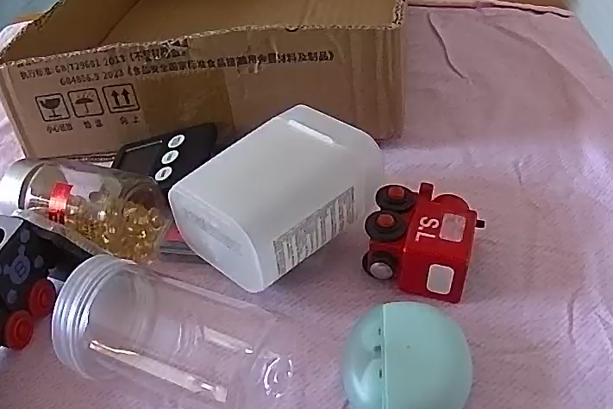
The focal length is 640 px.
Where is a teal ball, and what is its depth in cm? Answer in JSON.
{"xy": [405, 361], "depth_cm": 24.5}
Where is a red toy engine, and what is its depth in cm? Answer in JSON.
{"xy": [419, 233], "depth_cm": 28.3}
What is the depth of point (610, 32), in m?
0.96
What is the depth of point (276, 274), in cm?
27.8
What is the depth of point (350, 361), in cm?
25.3
